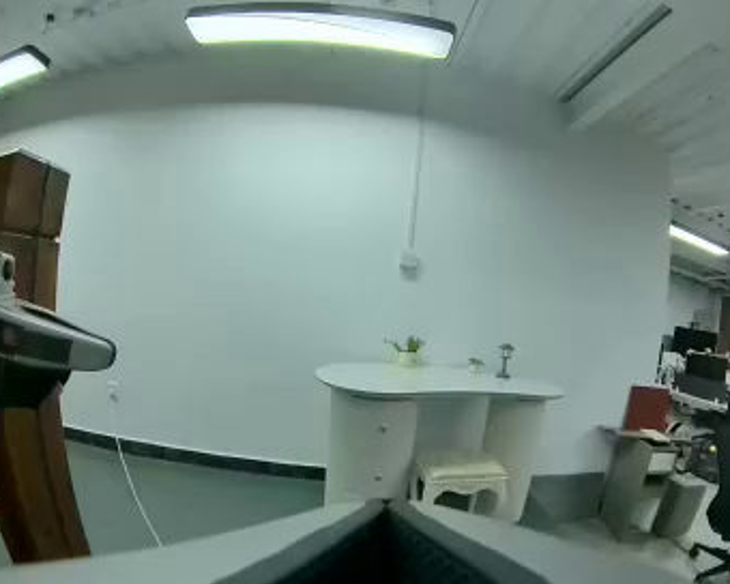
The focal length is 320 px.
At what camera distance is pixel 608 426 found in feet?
5.911

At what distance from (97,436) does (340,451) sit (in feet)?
5.739

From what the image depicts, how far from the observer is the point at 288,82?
6.045 feet

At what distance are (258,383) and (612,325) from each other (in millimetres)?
2309

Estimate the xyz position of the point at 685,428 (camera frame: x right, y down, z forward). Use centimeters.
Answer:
(405.6, 157.7, 274.6)

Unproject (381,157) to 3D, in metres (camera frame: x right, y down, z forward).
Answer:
(0.086, -0.775, 1.836)

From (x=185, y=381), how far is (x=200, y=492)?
642 millimetres

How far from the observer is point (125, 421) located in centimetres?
171.8

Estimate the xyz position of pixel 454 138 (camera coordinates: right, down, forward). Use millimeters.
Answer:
(519, -935, 1858)

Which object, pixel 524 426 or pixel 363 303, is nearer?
pixel 524 426

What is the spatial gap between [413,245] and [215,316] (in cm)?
118.1

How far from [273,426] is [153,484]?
77.3 centimetres

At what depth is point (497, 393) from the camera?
4.186 feet

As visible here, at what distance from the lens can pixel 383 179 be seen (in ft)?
6.007

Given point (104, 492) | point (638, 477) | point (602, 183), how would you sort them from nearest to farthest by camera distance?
point (104, 492) < point (638, 477) < point (602, 183)

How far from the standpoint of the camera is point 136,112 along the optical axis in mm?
1815

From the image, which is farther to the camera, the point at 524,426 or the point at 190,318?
the point at 190,318

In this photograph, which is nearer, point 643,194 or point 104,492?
point 104,492

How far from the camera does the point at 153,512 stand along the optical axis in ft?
4.008

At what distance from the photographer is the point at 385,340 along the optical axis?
1.787 meters

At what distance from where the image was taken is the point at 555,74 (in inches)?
66.75

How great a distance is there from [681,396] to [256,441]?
4584 millimetres

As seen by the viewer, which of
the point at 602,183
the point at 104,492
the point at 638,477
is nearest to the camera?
the point at 104,492
